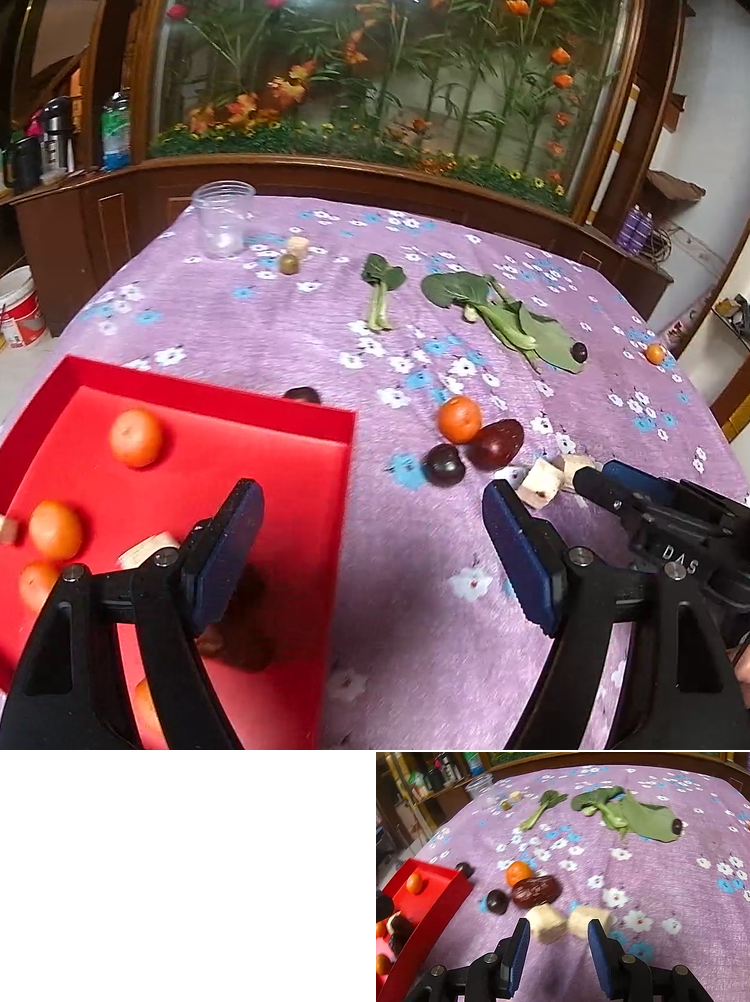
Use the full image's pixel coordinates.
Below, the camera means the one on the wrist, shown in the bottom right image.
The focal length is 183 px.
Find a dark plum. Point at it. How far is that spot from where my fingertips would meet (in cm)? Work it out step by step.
Where the fingertips would meet: pixel (559, 926), depth ≈ 12.9 cm
Dark plum: pixel (497, 901), depth ≈ 18.9 cm
Ahead = object depth − fingertip depth = 18.9 − 12.9 = 6.0 cm
Right of the fingertips ≈ -6.7 cm
Down from the fingertips ≈ -0.9 cm
Total distance = √(ahead² + right² + down²) = √(6.0² + (-6.7)² + (-0.9)²) = 9.0 cm
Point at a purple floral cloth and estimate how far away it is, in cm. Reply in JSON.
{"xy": [679, 908], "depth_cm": 15.2}
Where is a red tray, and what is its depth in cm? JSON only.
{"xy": [447, 906], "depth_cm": 20.1}
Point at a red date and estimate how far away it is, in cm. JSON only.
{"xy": [536, 891], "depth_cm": 17.8}
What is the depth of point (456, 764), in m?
1.312
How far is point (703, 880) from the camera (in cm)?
16.4
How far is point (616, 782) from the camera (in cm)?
40.2
